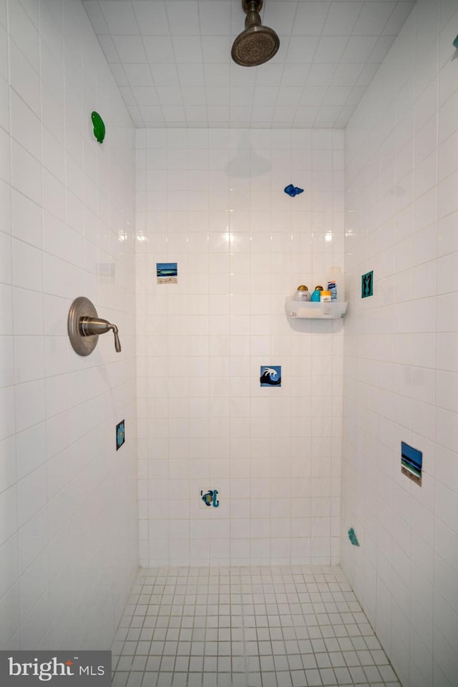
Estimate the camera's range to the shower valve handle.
That's 1.14 meters.

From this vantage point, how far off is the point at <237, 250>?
Depth: 1.71 meters.

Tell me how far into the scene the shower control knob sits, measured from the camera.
Approximately 1.12 meters.

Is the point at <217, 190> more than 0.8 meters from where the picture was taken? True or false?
true

